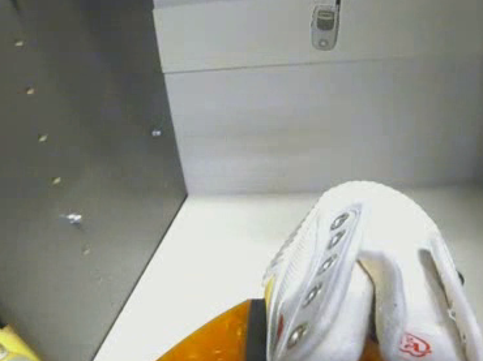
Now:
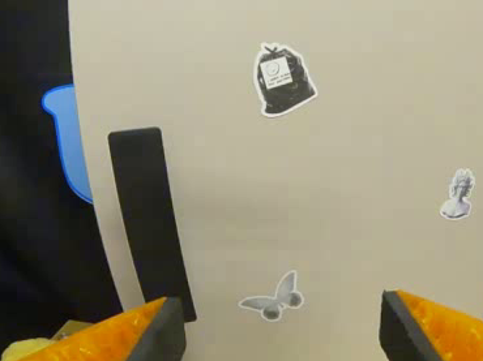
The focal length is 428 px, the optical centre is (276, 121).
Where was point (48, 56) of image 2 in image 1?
out of view
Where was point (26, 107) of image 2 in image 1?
out of view
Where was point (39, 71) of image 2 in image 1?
out of view
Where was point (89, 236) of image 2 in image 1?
hidden
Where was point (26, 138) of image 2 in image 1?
out of view
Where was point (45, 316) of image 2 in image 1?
hidden
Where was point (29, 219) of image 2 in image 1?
out of view
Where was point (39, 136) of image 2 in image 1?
out of view
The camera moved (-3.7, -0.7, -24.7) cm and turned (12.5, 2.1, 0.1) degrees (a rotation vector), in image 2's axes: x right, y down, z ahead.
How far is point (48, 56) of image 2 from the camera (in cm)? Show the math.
In image 1: out of view, so can't triangulate
Estimated depth ≈ 76.2 cm
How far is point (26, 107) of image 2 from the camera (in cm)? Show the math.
In image 1: out of view, so can't triangulate
Estimated depth ≈ 76.5 cm
